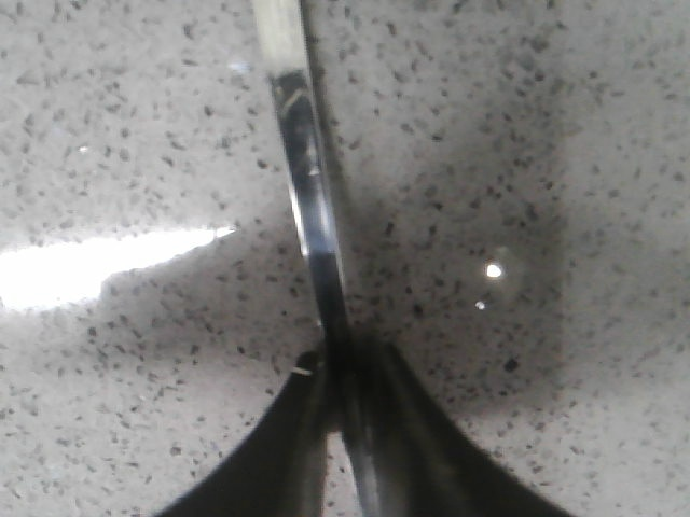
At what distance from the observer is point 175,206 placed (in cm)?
11.2

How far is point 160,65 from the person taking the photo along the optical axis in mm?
105

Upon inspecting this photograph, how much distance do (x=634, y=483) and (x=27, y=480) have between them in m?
0.151

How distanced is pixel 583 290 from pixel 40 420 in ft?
0.421

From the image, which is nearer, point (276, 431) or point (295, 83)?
point (276, 431)

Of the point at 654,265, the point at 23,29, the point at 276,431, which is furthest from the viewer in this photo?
the point at 654,265

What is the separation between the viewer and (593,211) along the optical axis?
118 millimetres

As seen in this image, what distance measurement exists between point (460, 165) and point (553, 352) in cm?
5.1

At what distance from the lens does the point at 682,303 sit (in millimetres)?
125

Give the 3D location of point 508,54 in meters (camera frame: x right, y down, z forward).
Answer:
(0.034, -0.039, 0.108)

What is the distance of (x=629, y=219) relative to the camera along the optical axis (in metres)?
0.119

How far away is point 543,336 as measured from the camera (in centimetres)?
12.5

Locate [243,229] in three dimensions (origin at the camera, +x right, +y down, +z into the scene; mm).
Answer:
(-21, -3, 114)

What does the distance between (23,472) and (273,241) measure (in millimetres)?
82

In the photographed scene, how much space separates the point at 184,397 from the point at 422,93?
0.086 meters

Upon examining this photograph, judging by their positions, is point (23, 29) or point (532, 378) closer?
point (23, 29)

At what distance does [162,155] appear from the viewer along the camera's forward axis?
0.358 ft

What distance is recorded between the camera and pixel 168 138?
10.8 cm

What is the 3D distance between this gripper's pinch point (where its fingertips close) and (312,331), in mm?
17

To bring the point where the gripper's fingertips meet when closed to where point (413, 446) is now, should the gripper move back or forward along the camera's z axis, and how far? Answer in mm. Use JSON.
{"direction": "back", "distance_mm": 40}

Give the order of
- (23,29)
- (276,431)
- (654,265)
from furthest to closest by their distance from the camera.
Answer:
(654,265) > (23,29) > (276,431)

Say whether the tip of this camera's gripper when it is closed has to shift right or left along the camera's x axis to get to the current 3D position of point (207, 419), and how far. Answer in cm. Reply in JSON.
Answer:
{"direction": "left", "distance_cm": 3.5}

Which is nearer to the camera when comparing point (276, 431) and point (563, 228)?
point (276, 431)

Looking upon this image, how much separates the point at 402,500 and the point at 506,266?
0.062 meters

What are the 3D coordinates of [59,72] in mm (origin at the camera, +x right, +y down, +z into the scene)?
(-55, -34, 104)

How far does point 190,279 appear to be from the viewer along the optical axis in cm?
11.6

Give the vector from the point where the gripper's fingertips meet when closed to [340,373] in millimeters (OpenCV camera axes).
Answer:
(-3, -2, 6)
